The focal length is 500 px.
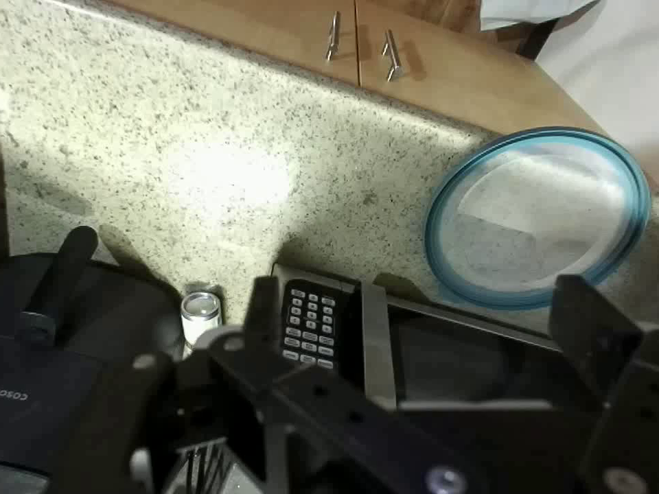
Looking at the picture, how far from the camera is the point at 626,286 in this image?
660mm

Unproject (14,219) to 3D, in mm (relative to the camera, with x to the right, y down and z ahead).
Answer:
(-397, -34, 632)

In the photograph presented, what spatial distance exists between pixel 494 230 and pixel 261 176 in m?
0.281

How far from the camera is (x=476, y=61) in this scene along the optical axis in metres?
0.779

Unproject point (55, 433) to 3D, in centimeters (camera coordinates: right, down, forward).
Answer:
(-25.9, 17.7, 47.4)

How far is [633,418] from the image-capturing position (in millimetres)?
86

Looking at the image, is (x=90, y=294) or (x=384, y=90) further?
(x=90, y=294)

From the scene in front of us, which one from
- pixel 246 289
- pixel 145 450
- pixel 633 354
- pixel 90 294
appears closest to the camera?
pixel 145 450

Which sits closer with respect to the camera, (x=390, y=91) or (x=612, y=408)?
(x=612, y=408)

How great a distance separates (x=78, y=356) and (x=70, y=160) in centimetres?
22.4

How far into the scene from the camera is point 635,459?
7.4cm

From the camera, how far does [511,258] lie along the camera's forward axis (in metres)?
0.618

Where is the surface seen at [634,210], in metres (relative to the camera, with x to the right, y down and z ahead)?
(0.335, -0.040, 0.557)

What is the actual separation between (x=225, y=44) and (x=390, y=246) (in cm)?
30.0

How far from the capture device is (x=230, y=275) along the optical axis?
26.23 inches

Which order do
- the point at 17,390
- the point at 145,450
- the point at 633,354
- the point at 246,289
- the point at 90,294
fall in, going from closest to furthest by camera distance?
the point at 145,450 < the point at 633,354 < the point at 17,390 < the point at 90,294 < the point at 246,289

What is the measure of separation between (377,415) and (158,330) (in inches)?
23.00

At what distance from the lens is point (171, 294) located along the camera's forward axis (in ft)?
2.249

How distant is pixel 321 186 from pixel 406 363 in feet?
0.733

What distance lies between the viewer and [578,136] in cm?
50.1

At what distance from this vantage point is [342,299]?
61.9cm

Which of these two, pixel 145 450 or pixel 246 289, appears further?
pixel 246 289

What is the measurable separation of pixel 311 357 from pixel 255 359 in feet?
1.416
